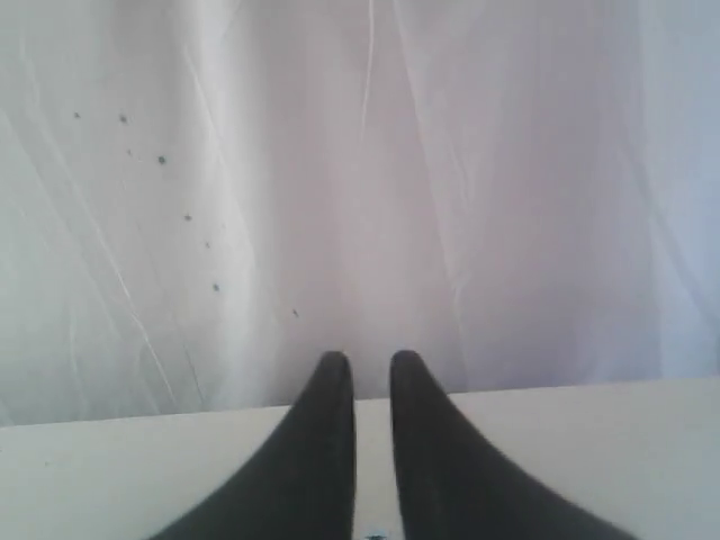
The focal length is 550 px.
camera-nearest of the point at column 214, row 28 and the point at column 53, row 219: The point at column 214, row 28
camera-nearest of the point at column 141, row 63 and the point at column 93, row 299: The point at column 141, row 63
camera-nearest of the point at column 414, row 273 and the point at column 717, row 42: The point at column 717, row 42
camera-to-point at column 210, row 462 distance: 27 inches
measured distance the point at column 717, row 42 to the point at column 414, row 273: 16 inches
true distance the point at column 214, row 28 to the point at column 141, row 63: 4 inches
